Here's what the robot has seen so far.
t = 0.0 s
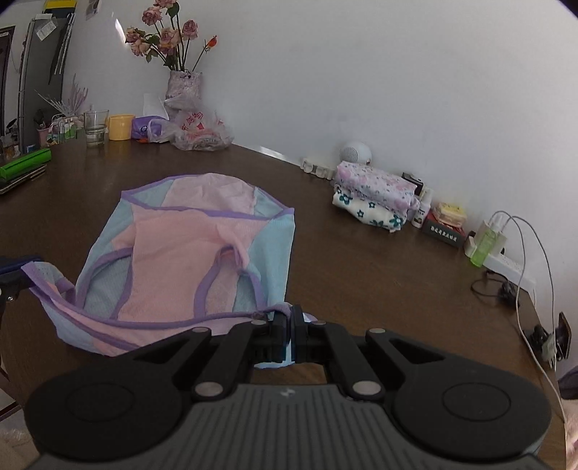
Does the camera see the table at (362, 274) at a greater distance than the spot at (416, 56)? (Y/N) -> N
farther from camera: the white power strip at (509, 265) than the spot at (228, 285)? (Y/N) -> Y
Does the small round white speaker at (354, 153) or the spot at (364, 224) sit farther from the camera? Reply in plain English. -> Of the small round white speaker at (354, 153) and the spot at (364, 224), the one farther from the camera is the small round white speaker at (354, 153).
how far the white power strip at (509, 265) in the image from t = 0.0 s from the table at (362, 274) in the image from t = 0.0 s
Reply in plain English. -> Measured point to point, the white power strip at (509, 265) in the image from t = 0.0 s and the table at (362, 274) in the image from t = 0.0 s are 16.7 inches apart.
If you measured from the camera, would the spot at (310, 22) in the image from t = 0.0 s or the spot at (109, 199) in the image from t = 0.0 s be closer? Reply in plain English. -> Out of the spot at (310, 22) in the image from t = 0.0 s and the spot at (109, 199) in the image from t = 0.0 s, closest to the camera is the spot at (109, 199) in the image from t = 0.0 s.
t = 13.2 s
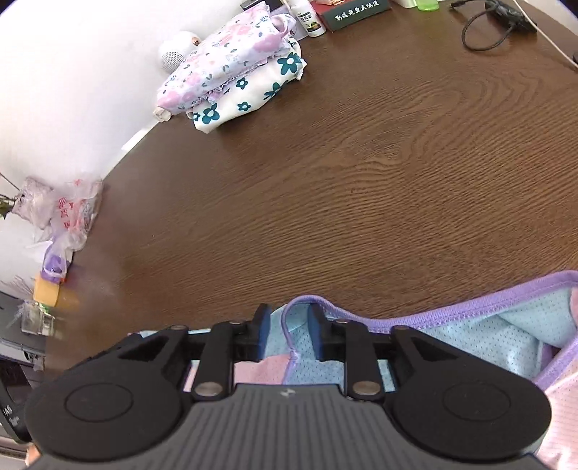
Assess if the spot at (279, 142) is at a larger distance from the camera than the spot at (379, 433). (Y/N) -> Y
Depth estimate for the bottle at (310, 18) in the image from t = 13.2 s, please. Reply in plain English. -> The range from the camera to the bottle at (310, 18) in the image from t = 13.2 s is 10.9 inches.
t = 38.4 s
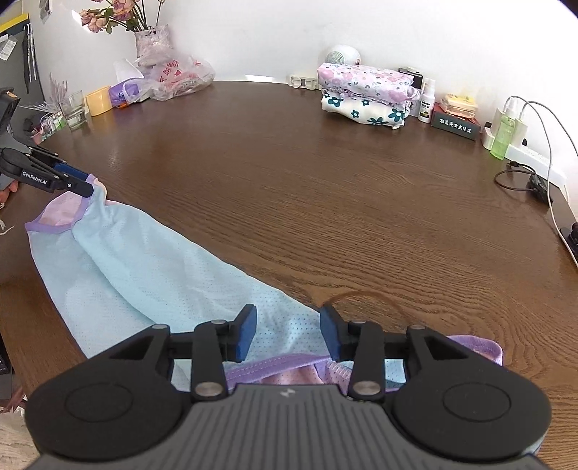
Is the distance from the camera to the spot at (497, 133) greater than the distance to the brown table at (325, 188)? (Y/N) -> Y
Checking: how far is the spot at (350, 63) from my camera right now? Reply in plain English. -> The distance between the lens and the spot at (350, 63) is 19.1 inches.
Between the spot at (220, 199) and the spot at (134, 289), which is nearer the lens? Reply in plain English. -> Looking at the spot at (134, 289) and the spot at (220, 199), the camera sits closer to the spot at (134, 289).
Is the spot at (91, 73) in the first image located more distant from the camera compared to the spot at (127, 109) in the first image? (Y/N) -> Y
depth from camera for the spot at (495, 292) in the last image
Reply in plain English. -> Measured from the camera, the spot at (495, 292) in the last image is 7.4 inches away.
